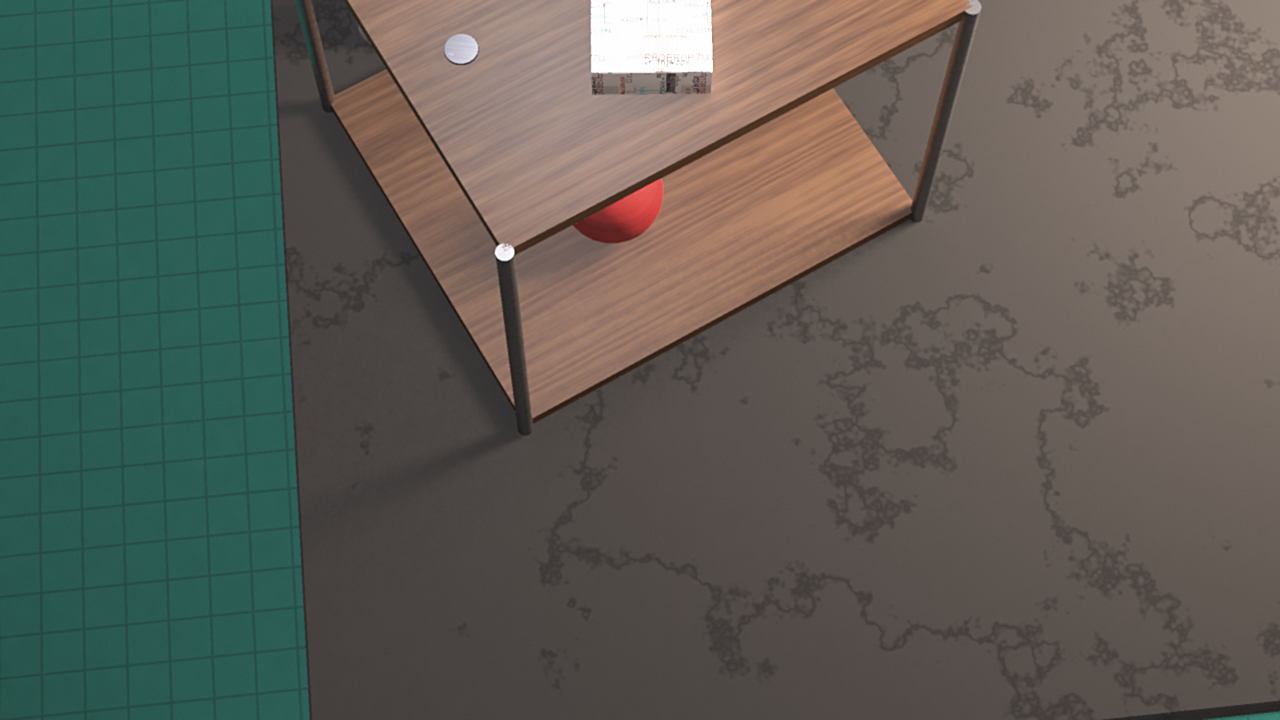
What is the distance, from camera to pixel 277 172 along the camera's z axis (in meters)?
2.77

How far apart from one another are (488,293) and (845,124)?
31.1 cm

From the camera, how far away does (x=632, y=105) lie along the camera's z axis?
4.764 feet

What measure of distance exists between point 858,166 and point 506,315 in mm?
397

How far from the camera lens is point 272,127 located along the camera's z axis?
2.79 metres

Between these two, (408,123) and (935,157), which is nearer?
(935,157)

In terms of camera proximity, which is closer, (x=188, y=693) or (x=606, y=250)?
(x=606, y=250)

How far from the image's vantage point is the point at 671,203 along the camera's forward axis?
5.765 ft

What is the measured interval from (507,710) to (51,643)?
1087 millimetres

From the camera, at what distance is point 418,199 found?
1.76m

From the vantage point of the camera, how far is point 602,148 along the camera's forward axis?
144.0 centimetres

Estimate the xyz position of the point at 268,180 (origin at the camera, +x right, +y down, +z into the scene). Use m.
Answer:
(-0.450, -0.217, 2.766)

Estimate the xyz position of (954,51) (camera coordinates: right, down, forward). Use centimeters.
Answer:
(21.0, -20.6, 152.8)

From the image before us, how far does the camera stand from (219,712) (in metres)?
2.52

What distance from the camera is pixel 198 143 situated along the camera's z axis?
2.79 meters

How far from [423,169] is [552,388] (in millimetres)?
209

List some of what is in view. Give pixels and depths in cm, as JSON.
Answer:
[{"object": "coin", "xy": [461, 49], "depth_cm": 146.5}]

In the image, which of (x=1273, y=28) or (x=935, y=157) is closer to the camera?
(x=935, y=157)
